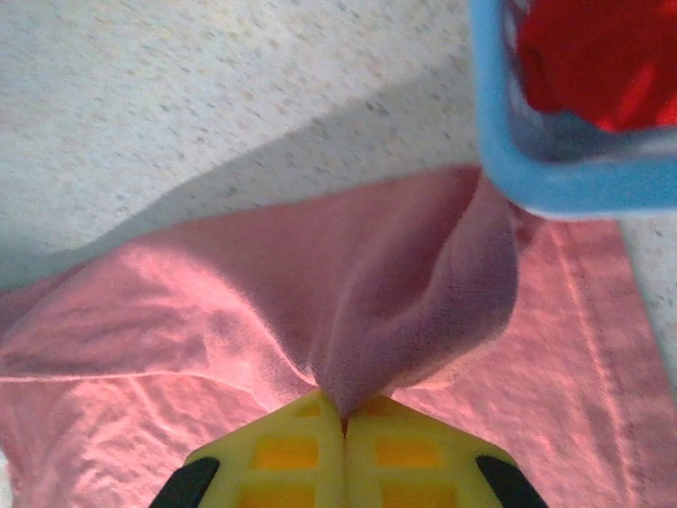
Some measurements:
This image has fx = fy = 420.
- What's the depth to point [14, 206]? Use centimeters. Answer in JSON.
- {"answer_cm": 37.3}
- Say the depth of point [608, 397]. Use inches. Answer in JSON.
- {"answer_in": 6.3}
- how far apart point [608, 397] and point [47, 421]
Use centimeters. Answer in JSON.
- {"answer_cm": 47.3}
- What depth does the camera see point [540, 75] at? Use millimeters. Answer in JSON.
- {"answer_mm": 98}
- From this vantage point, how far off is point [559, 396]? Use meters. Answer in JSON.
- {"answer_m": 0.168}
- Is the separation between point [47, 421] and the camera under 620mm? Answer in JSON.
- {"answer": true}
